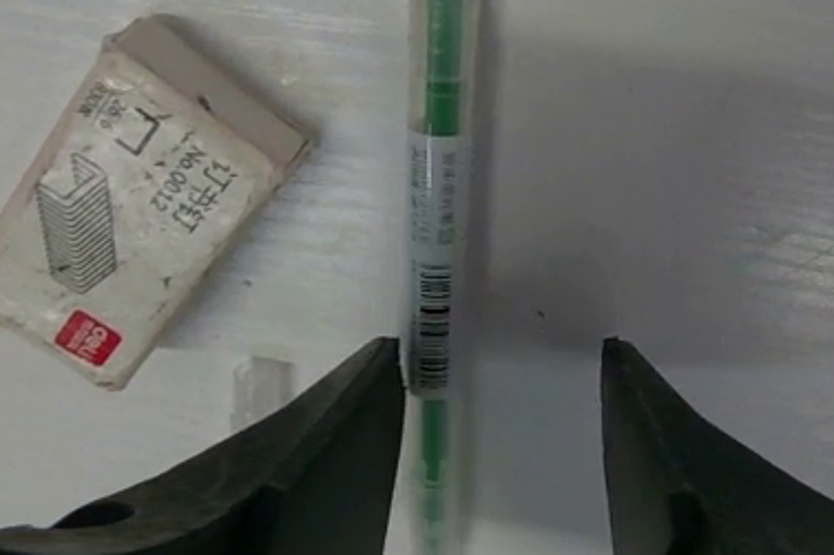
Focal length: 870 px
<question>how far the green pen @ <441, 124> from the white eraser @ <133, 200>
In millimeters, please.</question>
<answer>47 millimeters.</answer>
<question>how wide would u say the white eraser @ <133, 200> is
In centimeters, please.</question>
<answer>2.9 centimeters.</answer>
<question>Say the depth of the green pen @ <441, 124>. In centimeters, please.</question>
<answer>13.5 centimeters.</answer>
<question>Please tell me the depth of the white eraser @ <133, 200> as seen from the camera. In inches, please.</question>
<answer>5.0 inches.</answer>
